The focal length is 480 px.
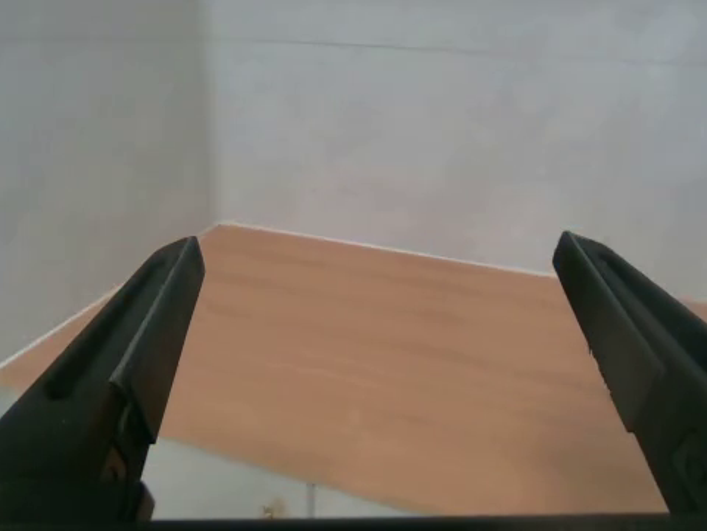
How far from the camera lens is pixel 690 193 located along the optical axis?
0.818m

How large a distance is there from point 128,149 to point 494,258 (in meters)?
0.695

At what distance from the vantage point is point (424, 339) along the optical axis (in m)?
0.755

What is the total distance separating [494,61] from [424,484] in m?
0.676

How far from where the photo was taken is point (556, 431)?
60.1 centimetres

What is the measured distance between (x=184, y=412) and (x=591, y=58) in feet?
2.649

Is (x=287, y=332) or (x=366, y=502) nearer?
(x=366, y=502)

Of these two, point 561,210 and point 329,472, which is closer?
point 329,472

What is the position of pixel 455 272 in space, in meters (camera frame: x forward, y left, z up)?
(0.939, -0.199, -0.013)

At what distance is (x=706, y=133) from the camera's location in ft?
2.550

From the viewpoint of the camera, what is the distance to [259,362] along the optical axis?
26.53 inches

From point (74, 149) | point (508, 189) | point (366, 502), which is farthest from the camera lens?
point (508, 189)

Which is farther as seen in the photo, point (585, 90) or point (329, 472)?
point (585, 90)

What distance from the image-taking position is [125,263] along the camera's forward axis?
32.33 inches

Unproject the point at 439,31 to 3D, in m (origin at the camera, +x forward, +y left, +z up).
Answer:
(0.821, -0.147, 0.399)

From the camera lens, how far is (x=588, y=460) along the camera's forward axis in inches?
22.10

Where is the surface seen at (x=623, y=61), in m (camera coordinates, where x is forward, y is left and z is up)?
(0.767, -0.432, 0.326)

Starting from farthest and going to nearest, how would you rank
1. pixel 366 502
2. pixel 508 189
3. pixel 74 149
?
pixel 508 189 > pixel 74 149 > pixel 366 502

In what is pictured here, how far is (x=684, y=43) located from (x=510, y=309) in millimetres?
491

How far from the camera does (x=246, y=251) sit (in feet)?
3.127

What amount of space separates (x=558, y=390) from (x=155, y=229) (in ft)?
2.399

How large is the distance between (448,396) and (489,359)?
118mm

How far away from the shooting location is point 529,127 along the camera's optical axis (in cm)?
84.2
